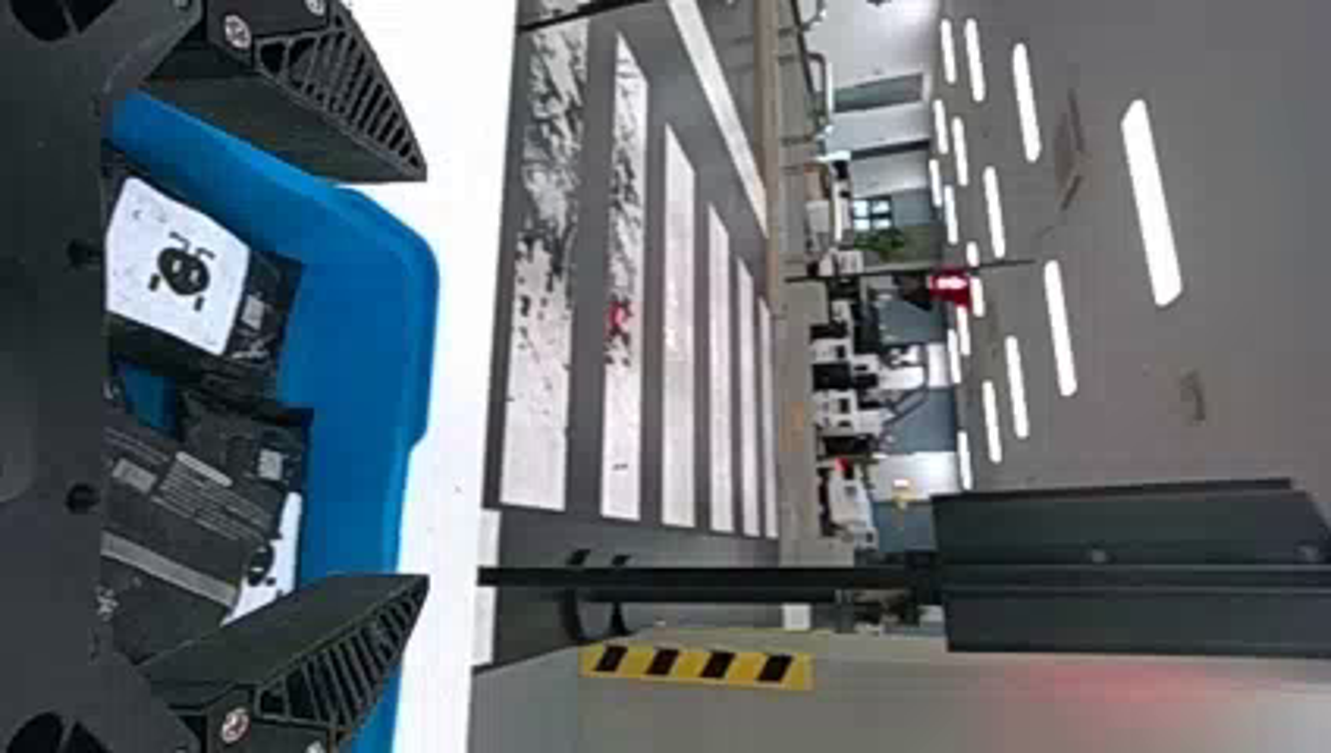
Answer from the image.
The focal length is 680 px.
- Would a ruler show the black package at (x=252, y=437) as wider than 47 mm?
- no
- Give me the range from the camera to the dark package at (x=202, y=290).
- approx. 296 mm
